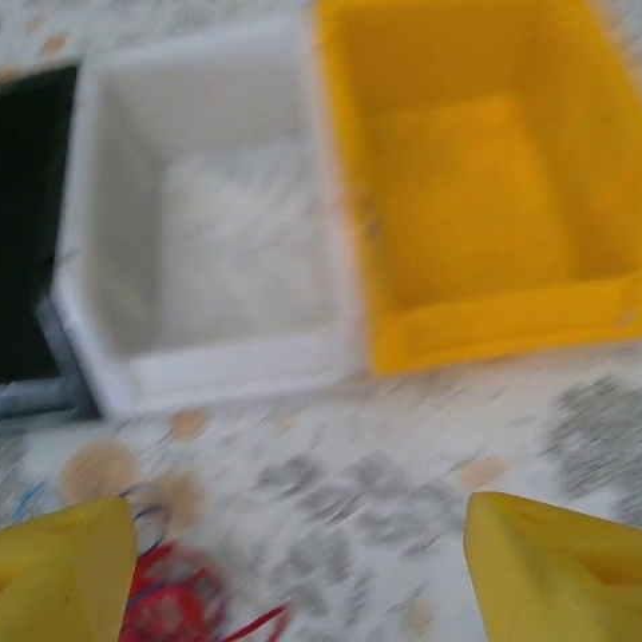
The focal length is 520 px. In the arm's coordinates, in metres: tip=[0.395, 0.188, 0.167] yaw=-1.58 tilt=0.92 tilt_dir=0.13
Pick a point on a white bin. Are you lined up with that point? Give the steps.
White bin: at (210, 228)
Where the gripper would land if it went straight down: (360, 555)
Gap right in the image ≈ -0.075 m
Gap up in the image ≈ 0.175 m
Image right, in the arm's axes = (cos(yaw), sin(yaw)) = (cos(-1.58), sin(-1.58)) = (-0.009, -1.000)
Image up, in the arm's axes = (-sin(yaw), cos(yaw)) = (1.000, -0.009)
Move = gap right × image right + gap up × image up = -0.075 × (-0.009, -1.000) + 0.175 × (1.000, -0.009) = (0.176, 0.073) m
New position = tip + move = (0.395, 0.188) + (0.176, 0.073) = (0.571, 0.261) m
Length of the move = √(0.176² + 0.073²) = 0.191 m
Lined up (within 0.02 m)? 0.191 ≥ 0.02, so no
